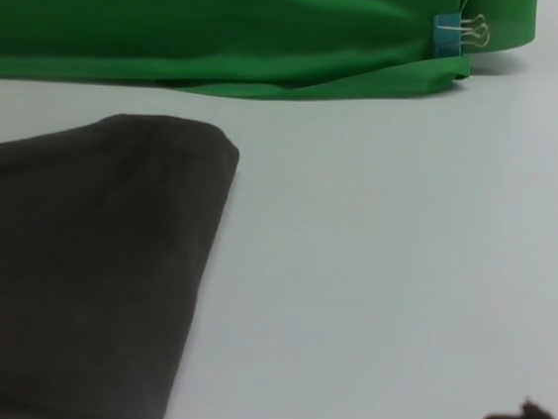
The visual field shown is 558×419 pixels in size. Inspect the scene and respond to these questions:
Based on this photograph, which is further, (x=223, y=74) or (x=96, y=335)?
(x=223, y=74)

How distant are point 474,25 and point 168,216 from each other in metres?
0.323

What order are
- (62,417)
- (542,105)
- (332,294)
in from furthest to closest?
(542,105), (332,294), (62,417)

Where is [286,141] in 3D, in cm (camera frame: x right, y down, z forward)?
(0.5, -4.5, 59.1)

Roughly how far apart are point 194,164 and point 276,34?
187mm

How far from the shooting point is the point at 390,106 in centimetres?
64.4

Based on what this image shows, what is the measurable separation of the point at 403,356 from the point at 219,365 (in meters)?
0.082

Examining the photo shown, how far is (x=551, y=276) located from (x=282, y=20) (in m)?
0.300

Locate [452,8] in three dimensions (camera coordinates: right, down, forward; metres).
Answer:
(0.128, -0.148, 0.666)

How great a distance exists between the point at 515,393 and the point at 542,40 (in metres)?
0.461

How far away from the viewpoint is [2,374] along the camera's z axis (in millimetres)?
366

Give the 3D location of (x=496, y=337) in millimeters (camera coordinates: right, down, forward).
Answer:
(101, 59, 413)

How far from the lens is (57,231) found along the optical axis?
471 mm

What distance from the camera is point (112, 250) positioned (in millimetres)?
457

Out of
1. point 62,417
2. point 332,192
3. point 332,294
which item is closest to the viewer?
point 62,417

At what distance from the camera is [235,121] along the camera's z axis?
62.0 centimetres

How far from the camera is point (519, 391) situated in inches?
14.94

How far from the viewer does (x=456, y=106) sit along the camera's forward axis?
64.5 centimetres

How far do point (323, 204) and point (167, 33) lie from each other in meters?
0.223

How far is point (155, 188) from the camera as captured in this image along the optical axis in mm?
500

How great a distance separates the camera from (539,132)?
60.9cm

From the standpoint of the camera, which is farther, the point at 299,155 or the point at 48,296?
the point at 299,155
